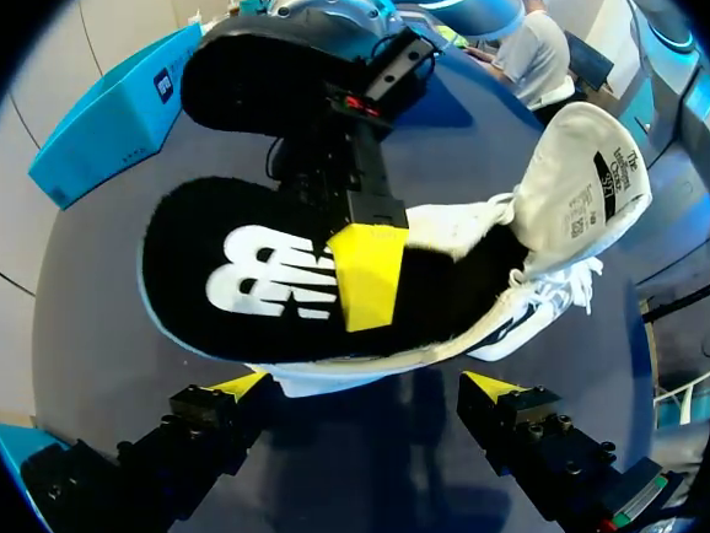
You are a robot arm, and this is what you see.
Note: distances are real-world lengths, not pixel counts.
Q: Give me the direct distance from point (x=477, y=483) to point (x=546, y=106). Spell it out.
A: One hundred twelve centimetres.
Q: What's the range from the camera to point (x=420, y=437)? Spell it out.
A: Fifteen centimetres.
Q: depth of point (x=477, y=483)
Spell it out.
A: Thirteen centimetres.
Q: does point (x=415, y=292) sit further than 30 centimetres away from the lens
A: No.
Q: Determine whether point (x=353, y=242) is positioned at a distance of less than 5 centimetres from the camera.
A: No.
